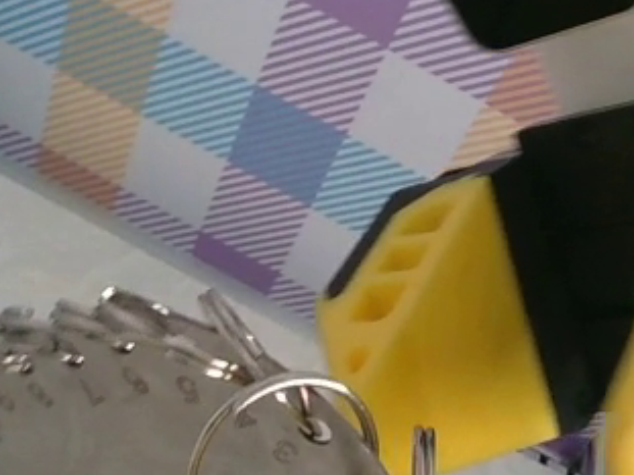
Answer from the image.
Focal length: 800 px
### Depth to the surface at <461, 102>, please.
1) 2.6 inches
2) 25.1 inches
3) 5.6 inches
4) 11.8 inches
2)

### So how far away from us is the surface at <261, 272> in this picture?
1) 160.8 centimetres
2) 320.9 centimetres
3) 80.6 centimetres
3)

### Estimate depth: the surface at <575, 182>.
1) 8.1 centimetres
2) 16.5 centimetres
2)

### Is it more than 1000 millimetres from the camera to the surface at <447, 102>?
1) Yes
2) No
2)

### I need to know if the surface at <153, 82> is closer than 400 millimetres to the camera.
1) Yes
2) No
2)

